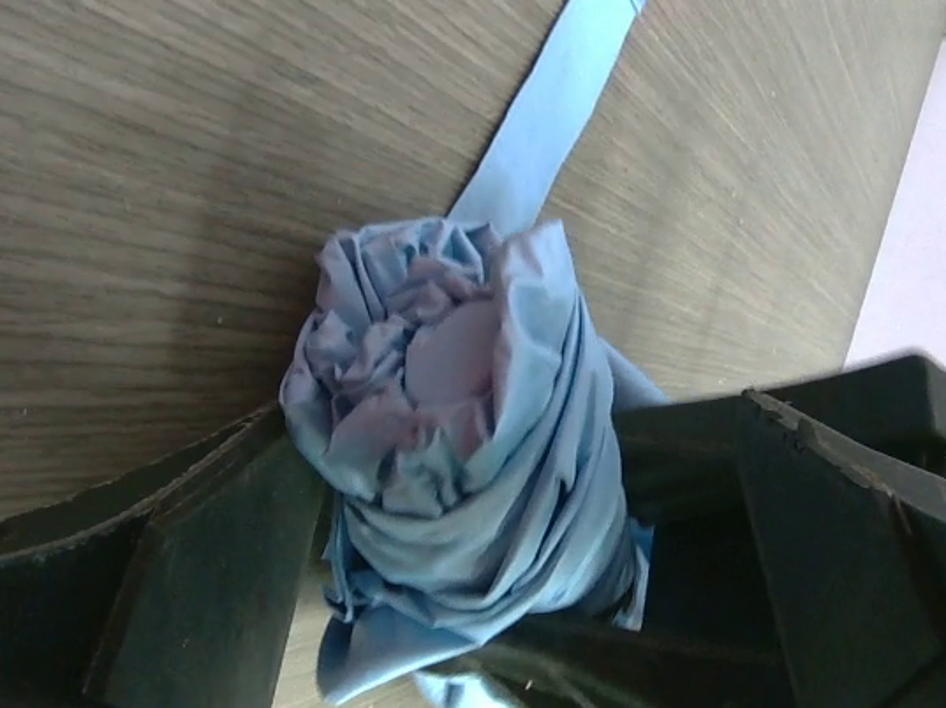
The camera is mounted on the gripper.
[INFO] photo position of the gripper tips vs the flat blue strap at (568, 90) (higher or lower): lower
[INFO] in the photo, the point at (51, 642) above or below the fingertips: below
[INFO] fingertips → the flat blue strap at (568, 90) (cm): 10.0
